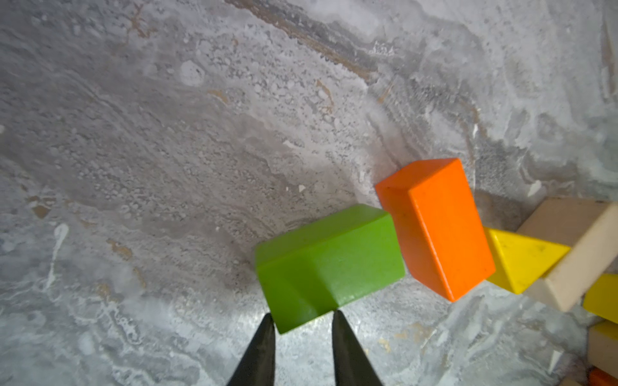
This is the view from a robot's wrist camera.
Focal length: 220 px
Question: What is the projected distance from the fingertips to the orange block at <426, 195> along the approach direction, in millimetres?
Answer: 21 mm

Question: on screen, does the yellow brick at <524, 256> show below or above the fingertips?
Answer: above

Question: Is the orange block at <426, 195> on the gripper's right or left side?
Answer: right

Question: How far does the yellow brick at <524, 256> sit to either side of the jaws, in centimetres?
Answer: 11.2 cm to the right

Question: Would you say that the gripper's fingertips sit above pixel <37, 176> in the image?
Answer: no

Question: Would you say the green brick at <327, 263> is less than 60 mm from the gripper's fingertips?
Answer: yes

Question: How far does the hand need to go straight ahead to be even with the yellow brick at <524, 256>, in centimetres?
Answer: 2.3 cm

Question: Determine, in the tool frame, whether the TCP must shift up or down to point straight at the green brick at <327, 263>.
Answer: up

